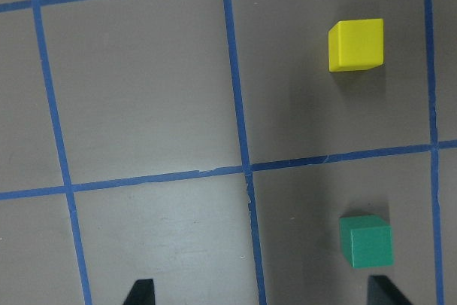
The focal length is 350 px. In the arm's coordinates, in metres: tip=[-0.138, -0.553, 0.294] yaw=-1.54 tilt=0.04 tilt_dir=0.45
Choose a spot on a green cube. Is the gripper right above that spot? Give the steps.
Green cube: at (365, 235)
Spot straight below the gripper: (246, 185)
Gap right in the image ≈ 0.140 m
Gap up in the image ≈ -0.053 m
Image right, in the arm's axes = (cos(yaw), sin(yaw)) = (cos(-1.54), sin(-1.54)) = (0.031, -1.000)
Image up, in the arm's axes = (-sin(yaw), cos(yaw)) = (1.000, 0.031)
Move = gap right * image right + gap up * image up = 0.140 * (0.031, -1.000) + (-0.053) * (1.000, 0.031) = (-0.049, -0.142) m
Target = tip + move = (-0.138, -0.553) + (-0.049, -0.142) = (-0.187, -0.695) m
Distance to move = sqrt((-0.049)^2 + (-0.142)^2) = 0.150 m
Lined up (within 0.02 m)? 0.150 >= 0.02, so no
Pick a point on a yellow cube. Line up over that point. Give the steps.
Yellow cube: at (355, 41)
Spot straight below the gripper: (246, 185)
Gap right in the image ≈ 0.121 m
Gap up in the image ≈ 0.168 m
Image right, in the arm's axes = (cos(yaw), sin(yaw)) = (cos(-1.54), sin(-1.54)) = (0.031, -1.000)
Image up, in the arm's axes = (-sin(yaw), cos(yaw)) = (1.000, 0.031)
Move = gap right * image right + gap up * image up = 0.121 * (0.031, -1.000) + 0.168 * (1.000, 0.031) = (0.172, -0.116) m
Target = tip + move = (-0.138, -0.553) + (0.172, -0.116) = (0.034, -0.669) m
Distance to move = sqrt(0.172^2 + (-0.116)^2) = 0.207 m
Lined up to begin with (within 0.02 m)? 0.207 >= 0.02, so no
